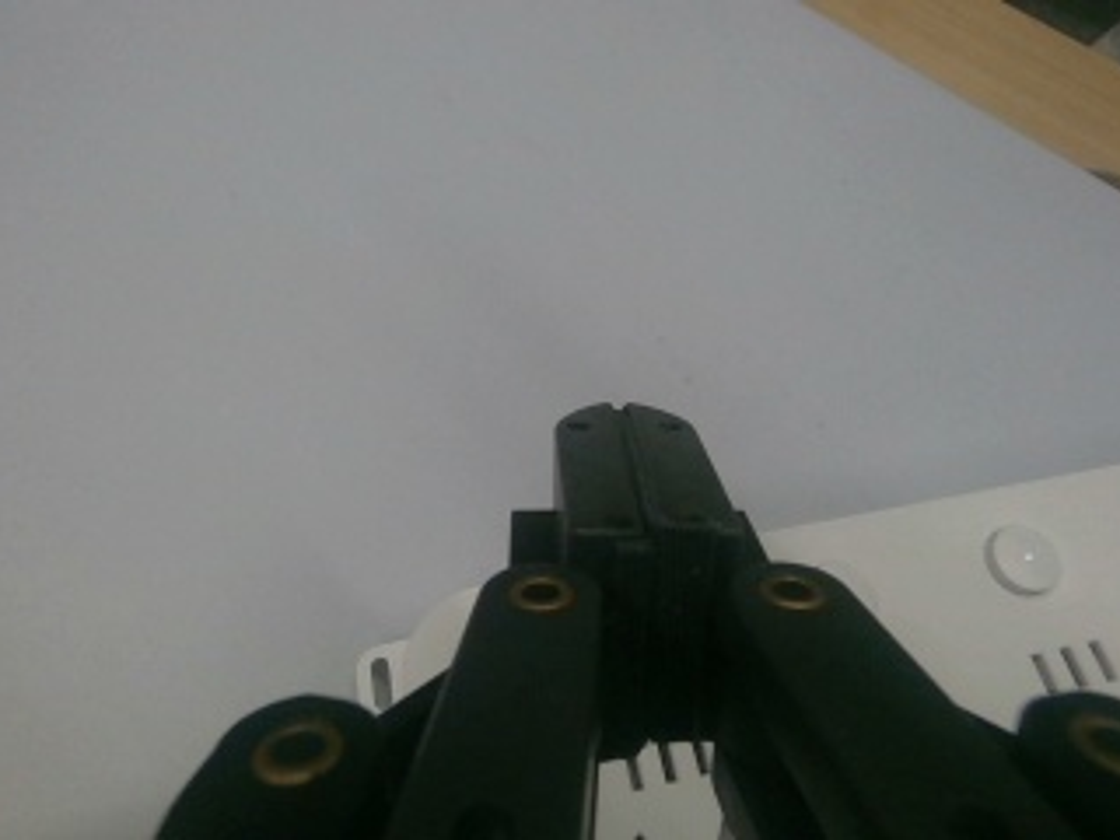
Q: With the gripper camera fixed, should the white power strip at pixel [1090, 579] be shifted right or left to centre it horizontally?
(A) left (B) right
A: A
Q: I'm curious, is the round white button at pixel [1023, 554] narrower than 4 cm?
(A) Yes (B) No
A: A
